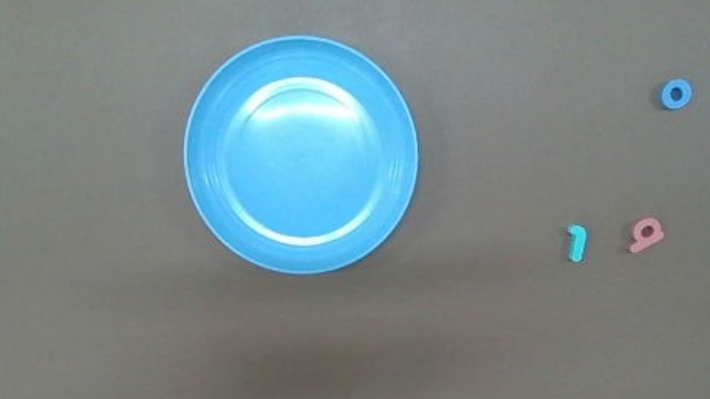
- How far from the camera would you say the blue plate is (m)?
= 0.518
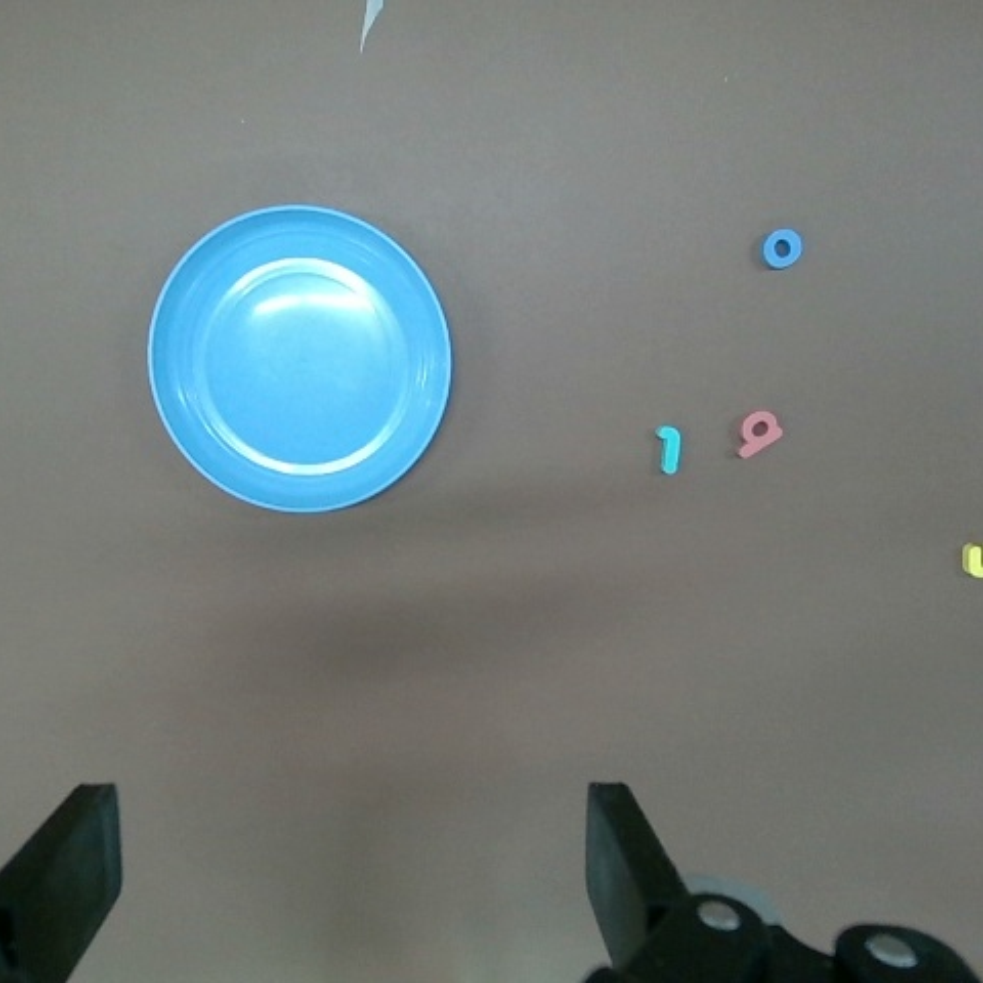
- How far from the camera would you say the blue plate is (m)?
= 0.534
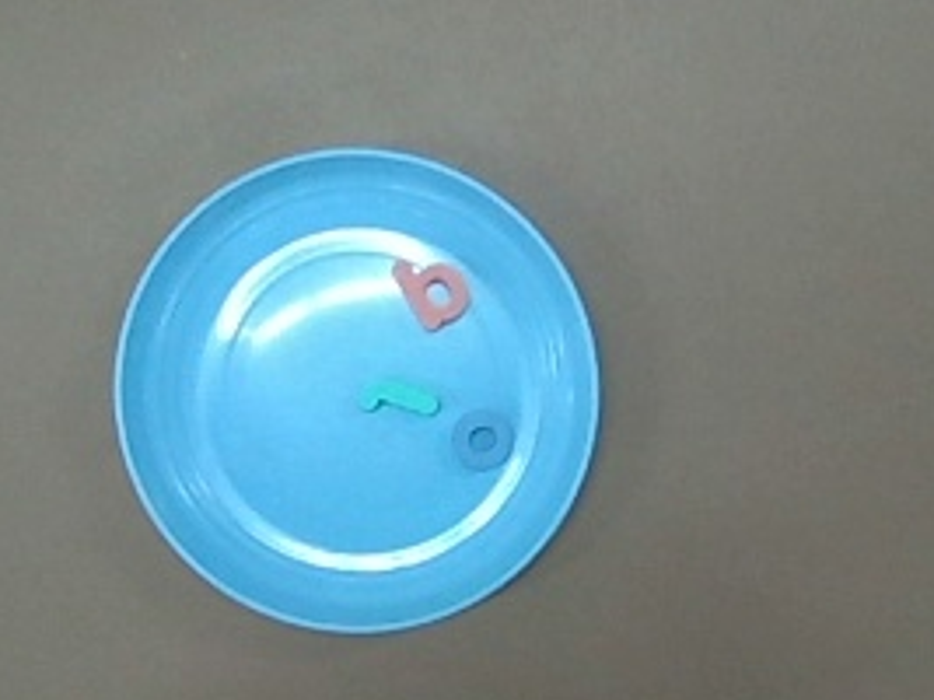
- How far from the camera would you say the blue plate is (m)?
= 0.572
